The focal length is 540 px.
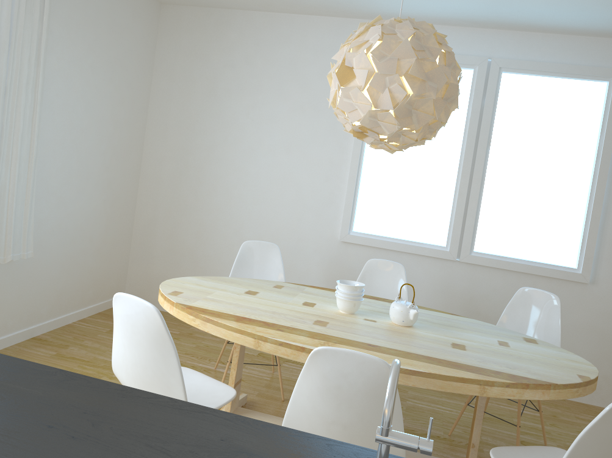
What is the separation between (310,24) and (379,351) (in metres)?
3.04

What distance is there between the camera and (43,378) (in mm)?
1113

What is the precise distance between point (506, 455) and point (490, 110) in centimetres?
270

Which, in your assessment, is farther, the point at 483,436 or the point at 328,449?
the point at 483,436

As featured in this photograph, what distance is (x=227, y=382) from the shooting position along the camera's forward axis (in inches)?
140

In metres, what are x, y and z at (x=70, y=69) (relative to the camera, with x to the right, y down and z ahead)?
(-1.64, -1.11, 3.69)

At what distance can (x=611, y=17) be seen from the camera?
3451mm

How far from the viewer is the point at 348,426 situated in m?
1.79

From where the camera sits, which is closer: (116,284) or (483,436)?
(483,436)

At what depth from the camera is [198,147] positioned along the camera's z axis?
184 inches

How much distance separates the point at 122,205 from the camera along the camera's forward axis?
4640 millimetres

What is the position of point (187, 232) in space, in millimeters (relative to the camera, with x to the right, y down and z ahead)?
(-1048, 33, 4765)

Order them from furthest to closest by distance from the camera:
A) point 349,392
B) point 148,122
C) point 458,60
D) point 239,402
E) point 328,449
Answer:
point 148,122 → point 458,60 → point 239,402 → point 349,392 → point 328,449

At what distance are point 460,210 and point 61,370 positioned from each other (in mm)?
3488

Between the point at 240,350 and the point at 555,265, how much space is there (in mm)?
2530

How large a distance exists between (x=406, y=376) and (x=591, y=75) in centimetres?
296

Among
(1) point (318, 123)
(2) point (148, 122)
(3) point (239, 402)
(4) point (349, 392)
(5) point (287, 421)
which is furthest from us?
(2) point (148, 122)

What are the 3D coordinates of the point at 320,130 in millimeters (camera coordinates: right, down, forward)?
(121, -814, 4420)

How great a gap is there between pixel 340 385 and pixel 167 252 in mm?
3362

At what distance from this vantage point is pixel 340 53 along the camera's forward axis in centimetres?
252

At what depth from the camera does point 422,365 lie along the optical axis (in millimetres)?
2215

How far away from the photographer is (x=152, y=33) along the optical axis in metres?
4.60
